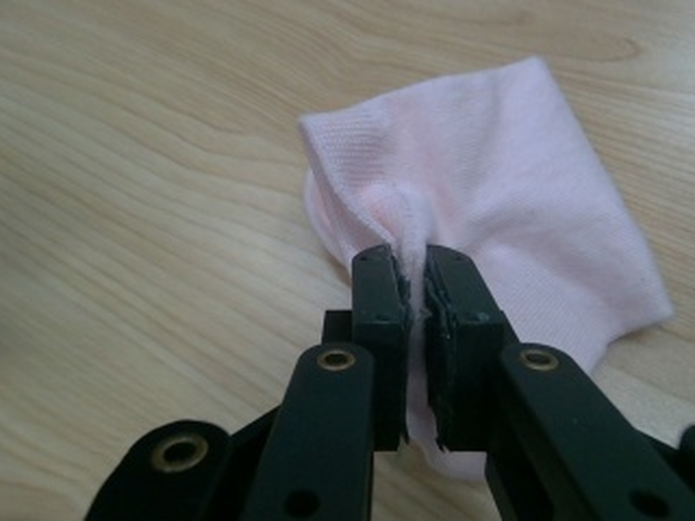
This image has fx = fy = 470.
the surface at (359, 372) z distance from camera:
69 millimeters
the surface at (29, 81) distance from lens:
205 millimeters
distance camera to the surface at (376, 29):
185 millimeters
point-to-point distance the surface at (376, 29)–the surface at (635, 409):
158 millimeters
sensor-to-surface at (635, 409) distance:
111 millimeters
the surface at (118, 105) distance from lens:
190 millimeters
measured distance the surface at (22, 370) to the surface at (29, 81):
130 millimeters
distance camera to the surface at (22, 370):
144 millimeters
